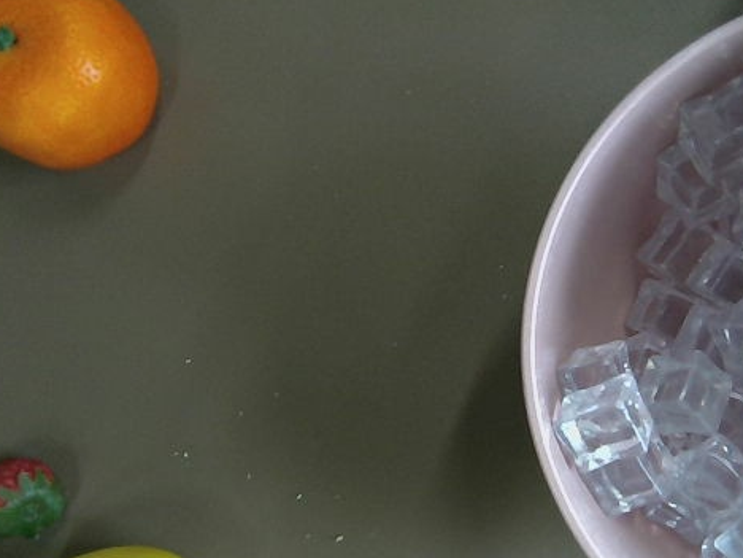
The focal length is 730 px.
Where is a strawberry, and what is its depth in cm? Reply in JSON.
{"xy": [18, 498], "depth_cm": 29.1}
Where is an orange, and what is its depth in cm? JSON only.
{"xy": [56, 80], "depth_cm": 26.2}
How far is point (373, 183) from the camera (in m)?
0.31
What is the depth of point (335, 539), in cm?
30.7
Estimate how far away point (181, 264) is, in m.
0.31
